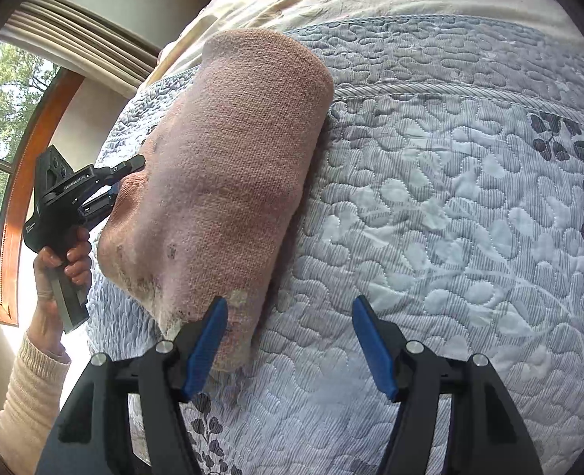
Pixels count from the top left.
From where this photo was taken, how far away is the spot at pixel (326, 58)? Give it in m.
0.247 m.
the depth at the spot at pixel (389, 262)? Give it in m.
0.148 m.
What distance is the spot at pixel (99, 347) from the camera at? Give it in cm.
31.8 cm.
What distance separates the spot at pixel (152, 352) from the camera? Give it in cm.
6.9 cm.
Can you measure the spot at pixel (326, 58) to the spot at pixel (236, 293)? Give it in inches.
11.7 in.
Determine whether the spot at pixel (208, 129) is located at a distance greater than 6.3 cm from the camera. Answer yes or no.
Yes.
